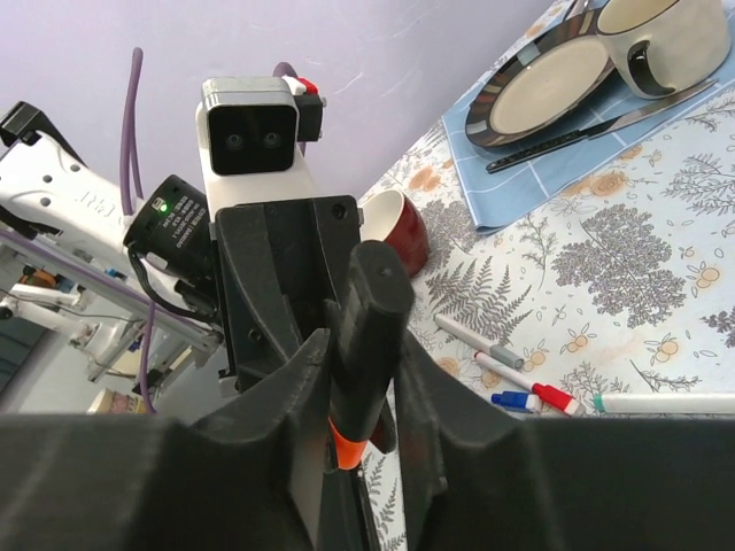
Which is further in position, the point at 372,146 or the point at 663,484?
the point at 372,146

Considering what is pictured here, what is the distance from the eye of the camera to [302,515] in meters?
0.082

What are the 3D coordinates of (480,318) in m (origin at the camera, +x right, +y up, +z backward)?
(0.109, -0.037, -0.438)

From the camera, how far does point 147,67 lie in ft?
2.257

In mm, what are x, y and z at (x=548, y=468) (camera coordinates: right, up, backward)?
(13, -14, -33)

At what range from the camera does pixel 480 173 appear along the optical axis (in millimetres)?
567

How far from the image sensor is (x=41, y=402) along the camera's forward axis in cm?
218.7

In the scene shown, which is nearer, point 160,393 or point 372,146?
point 372,146

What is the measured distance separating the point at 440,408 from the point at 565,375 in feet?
0.970

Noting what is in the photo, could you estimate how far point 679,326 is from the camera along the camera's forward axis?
30.1cm

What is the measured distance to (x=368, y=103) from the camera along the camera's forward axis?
775mm

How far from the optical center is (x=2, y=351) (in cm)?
225.7

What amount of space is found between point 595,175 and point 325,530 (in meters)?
0.428

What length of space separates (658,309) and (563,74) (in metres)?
0.366

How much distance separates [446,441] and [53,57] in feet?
2.751

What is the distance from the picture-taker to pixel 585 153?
463 millimetres

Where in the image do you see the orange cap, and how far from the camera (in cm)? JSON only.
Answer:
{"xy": [342, 441], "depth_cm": 14.9}

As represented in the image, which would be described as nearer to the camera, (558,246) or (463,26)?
(558,246)
